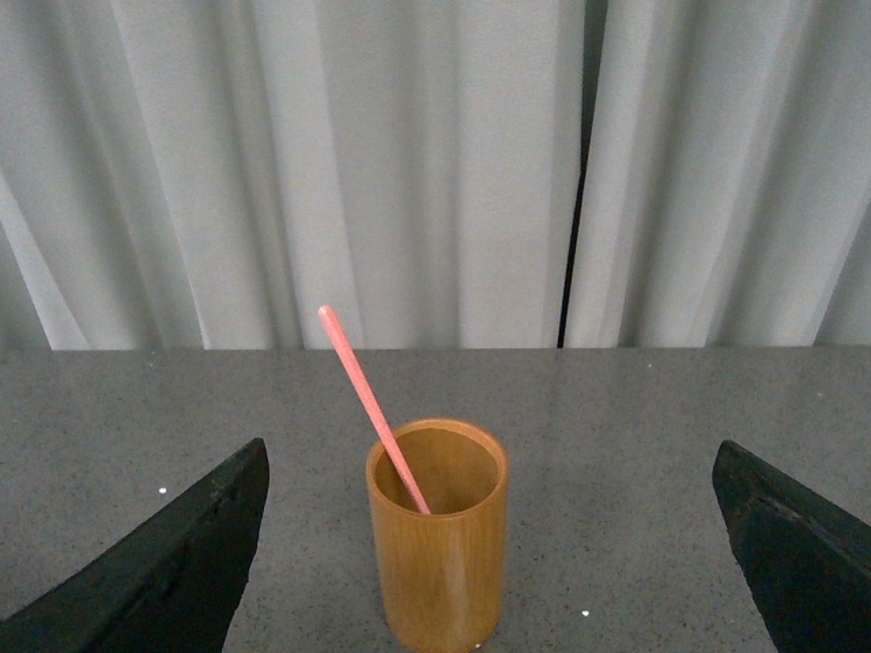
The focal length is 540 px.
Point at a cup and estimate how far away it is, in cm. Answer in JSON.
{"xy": [440, 558], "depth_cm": 29.1}
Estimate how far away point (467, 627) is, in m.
0.329
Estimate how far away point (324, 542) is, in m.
0.423
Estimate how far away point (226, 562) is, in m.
0.084
